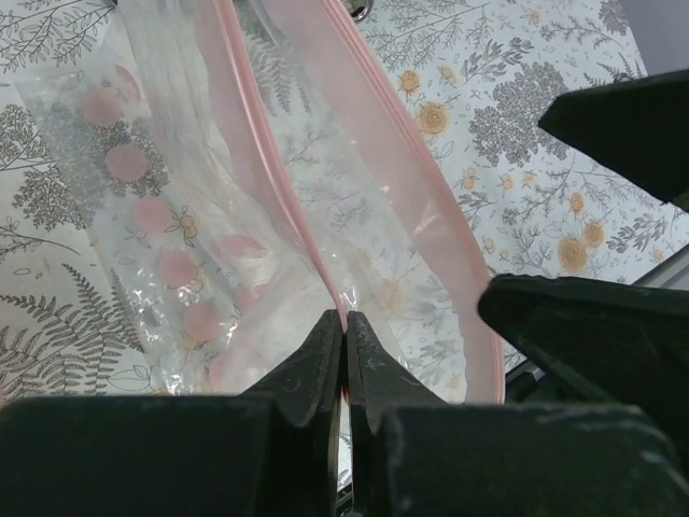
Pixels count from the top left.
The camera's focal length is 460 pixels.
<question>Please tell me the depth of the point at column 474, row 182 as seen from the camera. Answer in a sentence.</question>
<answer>It's 435 millimetres away.</answer>
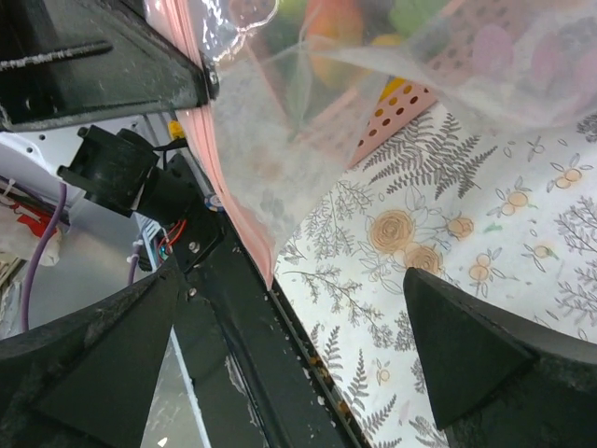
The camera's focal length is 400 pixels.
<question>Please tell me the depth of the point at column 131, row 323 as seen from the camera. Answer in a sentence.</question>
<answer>It's 108 millimetres away.</answer>
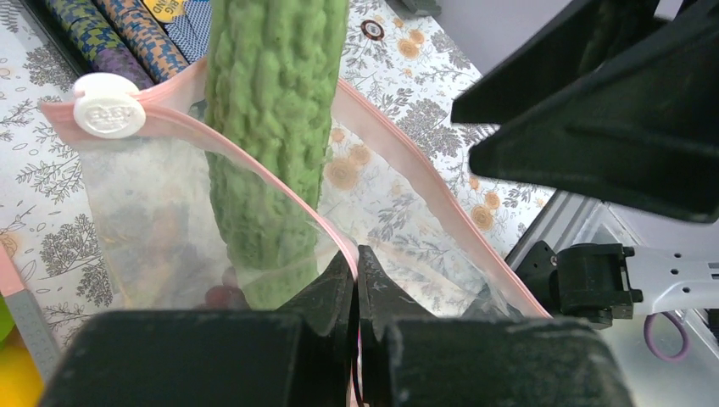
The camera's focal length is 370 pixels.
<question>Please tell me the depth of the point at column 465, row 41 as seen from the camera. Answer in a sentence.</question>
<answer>It's 674 millimetres away.</answer>
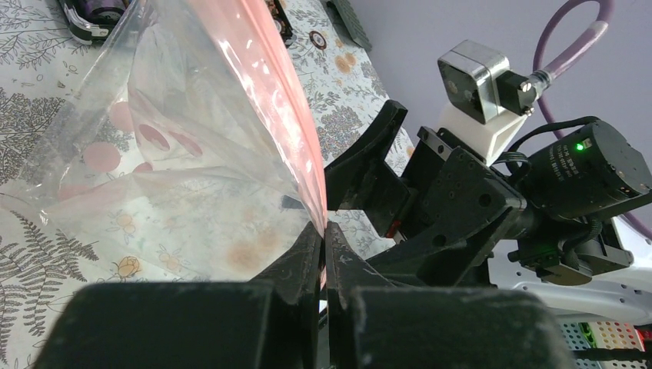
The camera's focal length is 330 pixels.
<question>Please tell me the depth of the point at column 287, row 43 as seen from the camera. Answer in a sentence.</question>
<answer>It's 521 millimetres away.</answer>
